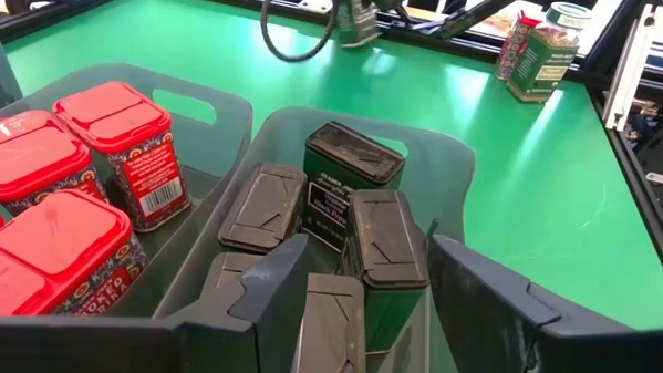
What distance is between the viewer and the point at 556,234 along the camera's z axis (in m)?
0.300

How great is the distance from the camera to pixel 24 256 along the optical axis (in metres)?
0.145

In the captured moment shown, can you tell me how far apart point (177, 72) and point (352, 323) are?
1.298 ft

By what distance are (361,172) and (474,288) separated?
132mm

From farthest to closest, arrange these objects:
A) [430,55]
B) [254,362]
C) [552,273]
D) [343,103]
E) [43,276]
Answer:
[430,55] → [343,103] → [552,273] → [43,276] → [254,362]

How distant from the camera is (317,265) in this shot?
0.797ft

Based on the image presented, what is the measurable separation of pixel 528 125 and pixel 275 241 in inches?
14.67

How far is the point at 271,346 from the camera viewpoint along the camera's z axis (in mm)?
70

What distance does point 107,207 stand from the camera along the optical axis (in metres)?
0.167

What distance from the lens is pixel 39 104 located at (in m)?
0.229

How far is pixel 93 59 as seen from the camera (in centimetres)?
42.9

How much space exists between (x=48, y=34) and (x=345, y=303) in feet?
1.816

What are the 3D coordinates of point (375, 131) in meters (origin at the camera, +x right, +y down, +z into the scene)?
(0.029, -0.036, 0.236)

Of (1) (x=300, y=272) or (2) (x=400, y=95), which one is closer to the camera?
(1) (x=300, y=272)

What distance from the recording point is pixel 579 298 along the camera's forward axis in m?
0.257

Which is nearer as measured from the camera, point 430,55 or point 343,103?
point 343,103

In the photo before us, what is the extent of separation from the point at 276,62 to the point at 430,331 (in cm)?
37.4

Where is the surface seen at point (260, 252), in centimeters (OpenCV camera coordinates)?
(-3.1, 2.9, 15.8)

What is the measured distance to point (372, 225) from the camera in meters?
0.170

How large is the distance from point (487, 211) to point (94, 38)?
0.522 m

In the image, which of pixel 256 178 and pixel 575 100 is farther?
pixel 575 100

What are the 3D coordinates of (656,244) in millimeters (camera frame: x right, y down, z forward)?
(274, 49, 301)

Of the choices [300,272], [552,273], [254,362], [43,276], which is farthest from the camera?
[552,273]
